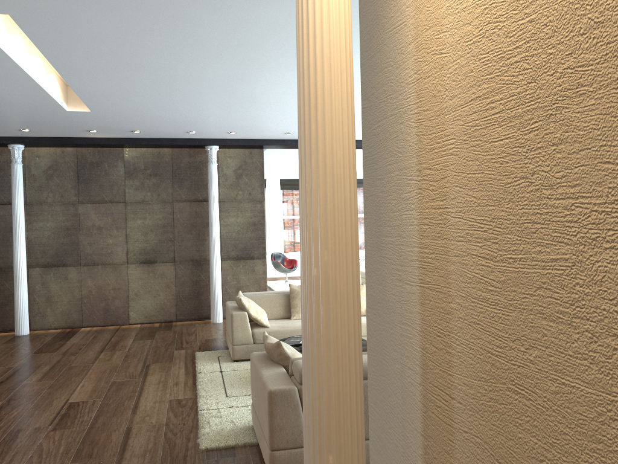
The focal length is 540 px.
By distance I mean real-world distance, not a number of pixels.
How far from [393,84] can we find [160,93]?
4.47 meters

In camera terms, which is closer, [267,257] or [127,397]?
[127,397]

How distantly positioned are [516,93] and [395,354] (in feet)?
3.23

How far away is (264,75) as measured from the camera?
201 inches

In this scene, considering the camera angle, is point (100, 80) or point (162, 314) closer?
point (100, 80)

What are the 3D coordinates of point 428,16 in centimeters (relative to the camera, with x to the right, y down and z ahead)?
(33, -59, 147)

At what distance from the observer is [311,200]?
1.46 m

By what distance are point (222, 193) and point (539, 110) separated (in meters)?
8.31

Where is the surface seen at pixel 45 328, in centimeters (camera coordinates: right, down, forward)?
(-419, 154, 850)

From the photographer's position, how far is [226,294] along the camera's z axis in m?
9.12

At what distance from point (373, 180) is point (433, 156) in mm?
492

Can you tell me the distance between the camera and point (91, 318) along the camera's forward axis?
28.4 ft

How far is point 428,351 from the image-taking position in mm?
1531

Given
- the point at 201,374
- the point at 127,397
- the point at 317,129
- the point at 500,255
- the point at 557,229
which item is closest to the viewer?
the point at 557,229

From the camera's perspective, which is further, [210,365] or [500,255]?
[210,365]

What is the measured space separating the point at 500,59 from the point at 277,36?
3176 millimetres

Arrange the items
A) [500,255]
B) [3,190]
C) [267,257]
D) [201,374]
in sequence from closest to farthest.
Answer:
[500,255] < [201,374] < [3,190] < [267,257]

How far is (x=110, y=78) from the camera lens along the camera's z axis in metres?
5.05

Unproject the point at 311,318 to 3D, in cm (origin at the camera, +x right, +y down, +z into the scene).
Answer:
(1, 24, 147)

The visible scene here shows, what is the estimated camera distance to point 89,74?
491 cm

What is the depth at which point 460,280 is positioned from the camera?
134 cm

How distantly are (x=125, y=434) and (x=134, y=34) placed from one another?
9.86ft

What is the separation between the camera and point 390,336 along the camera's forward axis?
5.99 ft
